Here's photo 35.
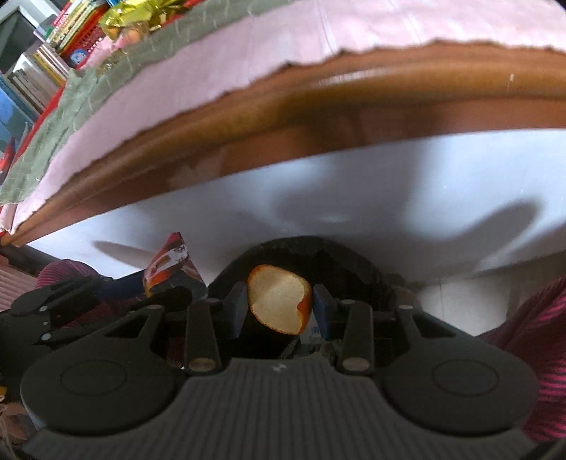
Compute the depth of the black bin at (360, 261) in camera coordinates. 30.7 centimeters.
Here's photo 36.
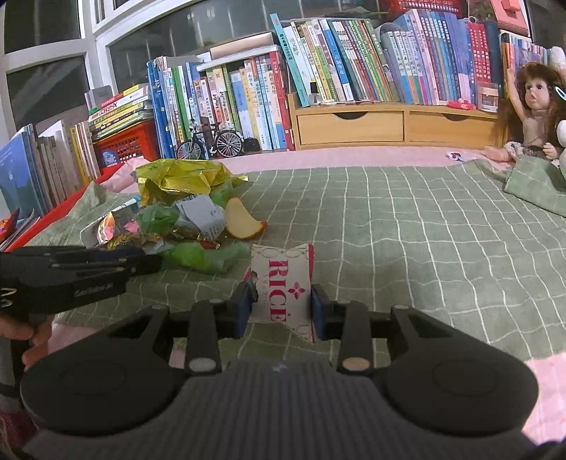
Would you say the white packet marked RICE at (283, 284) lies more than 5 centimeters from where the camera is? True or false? True.
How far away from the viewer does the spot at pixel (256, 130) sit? 61.4 centimeters.
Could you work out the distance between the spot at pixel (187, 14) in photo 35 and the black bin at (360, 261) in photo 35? 38.4 centimeters.
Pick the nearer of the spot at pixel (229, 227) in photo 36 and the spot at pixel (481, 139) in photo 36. The spot at pixel (229, 227) in photo 36.
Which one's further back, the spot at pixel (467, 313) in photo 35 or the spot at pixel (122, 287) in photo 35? The spot at pixel (467, 313) in photo 35.
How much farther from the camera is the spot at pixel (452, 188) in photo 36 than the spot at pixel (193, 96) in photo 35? 18.7 centimeters.
